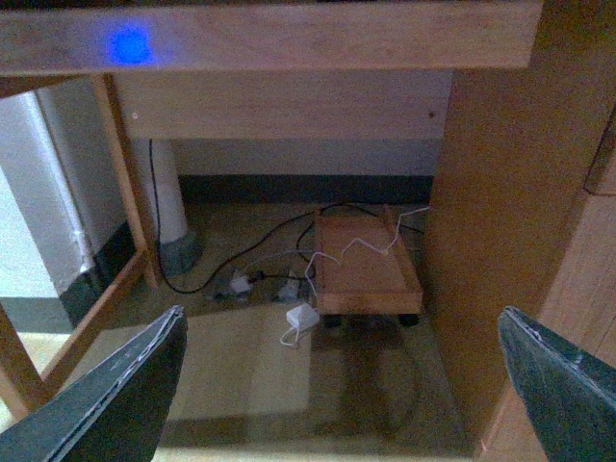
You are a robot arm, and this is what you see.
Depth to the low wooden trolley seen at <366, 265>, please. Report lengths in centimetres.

about 102.6 centimetres

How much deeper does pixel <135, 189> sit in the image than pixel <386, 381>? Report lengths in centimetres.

about 17.8 centimetres

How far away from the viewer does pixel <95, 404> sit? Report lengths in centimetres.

about 6.6 centimetres

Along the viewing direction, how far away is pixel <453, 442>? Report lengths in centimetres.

about 69.5 centimetres

